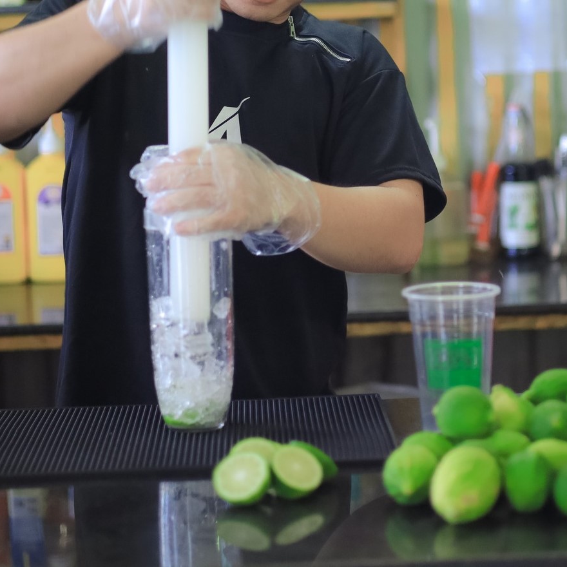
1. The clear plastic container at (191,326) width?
0.08m
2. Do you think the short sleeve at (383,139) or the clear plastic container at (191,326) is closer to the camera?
the clear plastic container
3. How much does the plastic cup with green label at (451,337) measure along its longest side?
0.14m
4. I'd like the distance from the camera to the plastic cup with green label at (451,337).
1.43m
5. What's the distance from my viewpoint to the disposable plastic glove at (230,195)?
1.42m
